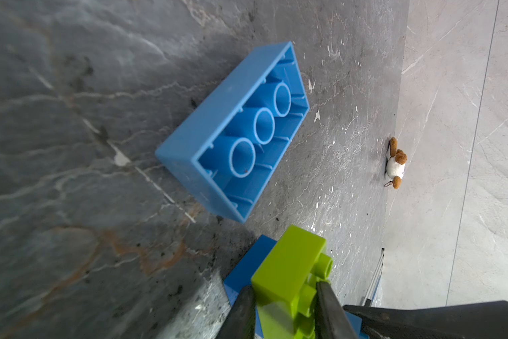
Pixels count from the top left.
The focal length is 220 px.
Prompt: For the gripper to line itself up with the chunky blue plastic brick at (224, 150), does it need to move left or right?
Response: left

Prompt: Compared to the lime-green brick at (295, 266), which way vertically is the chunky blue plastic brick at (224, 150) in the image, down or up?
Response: up

